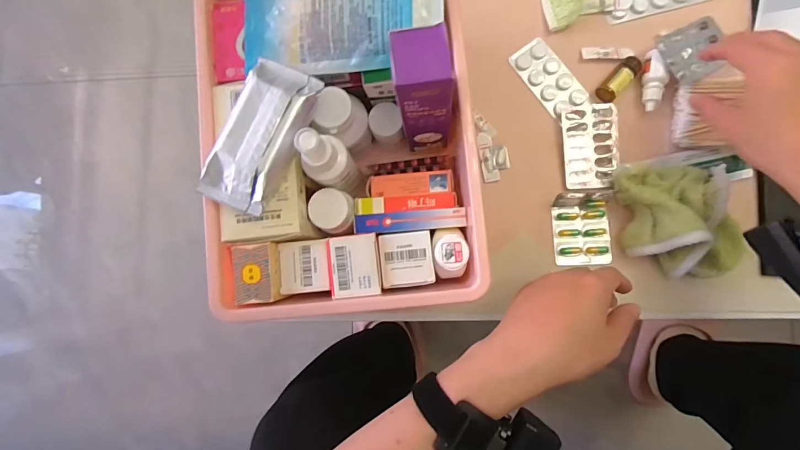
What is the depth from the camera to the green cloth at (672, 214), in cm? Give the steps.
Edge pixels: (619, 239), (743, 239)
Physical size across the line of sight: about 11.9 cm
Size in the image = 743 - 619 = 124 px
Focal length: about 400 px
Distance = focal length * physical size / size in the image = 400 * 11.9 / 124 = 38.4 cm
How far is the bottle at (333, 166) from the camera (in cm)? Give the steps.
Edge pixels: (295, 147), (363, 174)
Physical size across the line of sight: about 6.8 cm
Size in the image = sqrt((363 - 295)^2 + (174 - 147)^2) = 73 px
Distance = focal length * physical size / size in the image = 400 * 6.8 / 73 = 37.3 cm
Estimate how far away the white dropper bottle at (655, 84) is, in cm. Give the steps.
Edge pixels: (656, 49), (645, 111)
Physical size across the line of sight: about 6.6 cm
Size in the image = sqrt((656 - 645)^2 + (111 - 49)^2) = 63 px
Distance = focal length * physical size / size in the image = 400 * 6.6 / 63 = 41.9 cm
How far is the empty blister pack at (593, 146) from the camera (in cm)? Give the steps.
Edge pixels: (591, 103), (590, 189)
Physical size across the line of sight: about 9.1 cm
Size in the image = sqrt((591 - 590)^2 + (189 - 103)^2) = 86 px
Distance = focal length * physical size / size in the image = 400 * 9.1 / 86 = 42.3 cm
